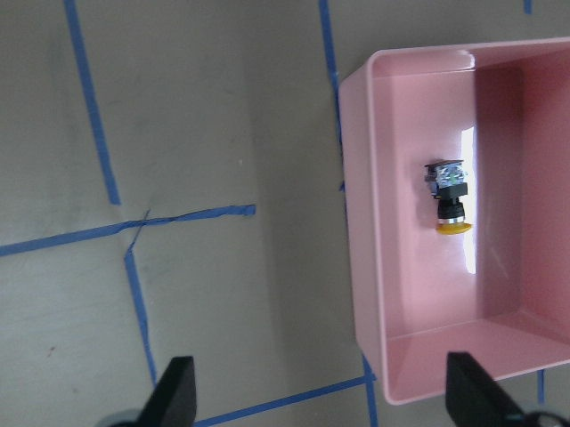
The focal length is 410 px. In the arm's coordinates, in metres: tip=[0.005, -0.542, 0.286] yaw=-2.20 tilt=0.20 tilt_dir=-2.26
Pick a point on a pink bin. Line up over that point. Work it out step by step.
Pink bin: at (484, 291)
Spot straight below the gripper: (247, 239)
Gap right in the picture ≈ 0.289 m
Gap up in the picture ≈ -0.083 m
Picture right, in the arm's axes = (cos(yaw), sin(yaw)) = (cos(-2.20), sin(-2.20)) = (-0.589, -0.808)
Picture up, in the arm's axes = (-sin(yaw), cos(yaw)) = (0.808, -0.589)
Move = gap right * picture right + gap up * picture up = 0.289 * (-0.589, -0.808) + (-0.083) * (0.808, -0.589) = (-0.237, -0.185) m
New position = tip + move = (0.005, -0.542) + (-0.237, -0.185) = (-0.232, -0.727) m
Distance to move = sqrt((-0.237)^2 + (-0.185)^2) = 0.301 m
Lined up to begin with (within 0.02 m)? 0.301 >= 0.02, so no
